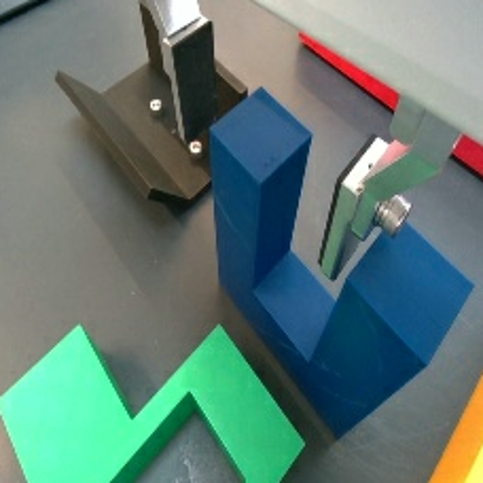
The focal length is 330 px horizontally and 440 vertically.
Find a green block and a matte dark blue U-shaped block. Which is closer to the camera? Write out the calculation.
Green block: pixel (79, 448), depth ≈ 15.0 cm
Matte dark blue U-shaped block: pixel (348, 354), depth ≈ 12.9 cm
Compare the depths: 12.9 < 15.0
Answer: matte dark blue U-shaped block
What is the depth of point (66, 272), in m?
0.220
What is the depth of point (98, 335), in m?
0.202
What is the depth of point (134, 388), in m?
0.190
